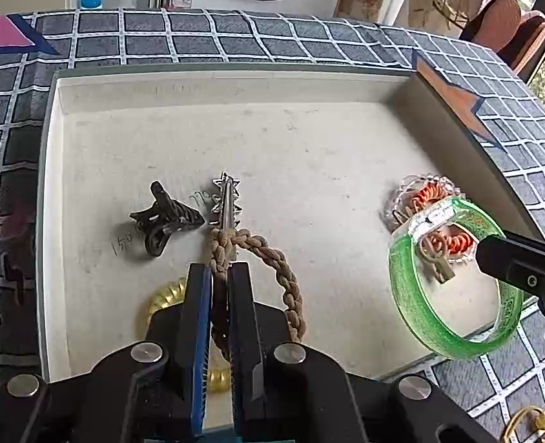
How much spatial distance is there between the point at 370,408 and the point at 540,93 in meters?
4.975

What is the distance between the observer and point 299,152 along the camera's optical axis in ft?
0.873

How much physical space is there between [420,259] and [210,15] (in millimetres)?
298

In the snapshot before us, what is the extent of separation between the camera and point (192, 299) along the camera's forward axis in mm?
96

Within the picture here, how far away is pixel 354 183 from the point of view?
0.262 m

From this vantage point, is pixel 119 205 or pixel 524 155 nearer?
pixel 119 205

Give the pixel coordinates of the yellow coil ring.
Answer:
(166, 293)

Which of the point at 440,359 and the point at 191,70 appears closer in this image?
the point at 440,359

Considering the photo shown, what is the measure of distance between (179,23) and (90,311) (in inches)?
11.19

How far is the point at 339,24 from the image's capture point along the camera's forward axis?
1.342 feet

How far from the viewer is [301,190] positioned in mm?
245

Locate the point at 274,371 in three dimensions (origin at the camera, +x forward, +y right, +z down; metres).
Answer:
(0.077, 0.001, 0.030)

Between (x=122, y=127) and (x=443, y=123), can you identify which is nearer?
(x=122, y=127)

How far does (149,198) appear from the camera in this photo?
213 millimetres

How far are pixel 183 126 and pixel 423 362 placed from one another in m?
0.206

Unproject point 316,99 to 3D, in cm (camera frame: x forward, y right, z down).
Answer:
(30.3, 3.6, -9.5)

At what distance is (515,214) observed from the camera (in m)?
0.252

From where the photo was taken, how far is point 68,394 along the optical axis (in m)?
0.065
